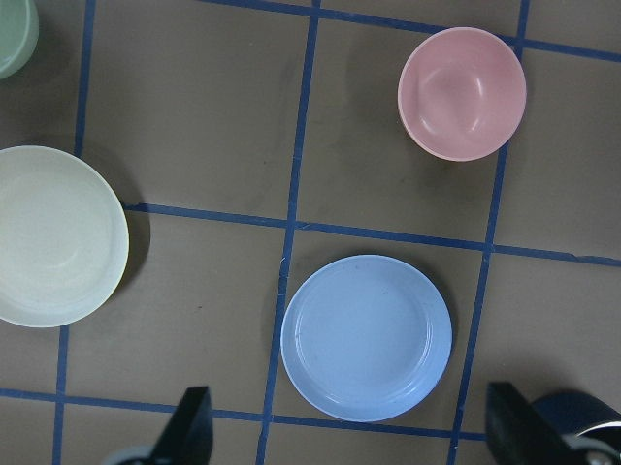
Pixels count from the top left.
Input: How far should I advance the hand so its fingertips are level with the blue plate at [367, 338], in cm? A rough figure will do. Format: JSON
Output: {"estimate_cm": 37}
Input: Tell me if the blue plate at [367, 338] is further right than the fingers. Format: JSON
Output: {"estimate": true}
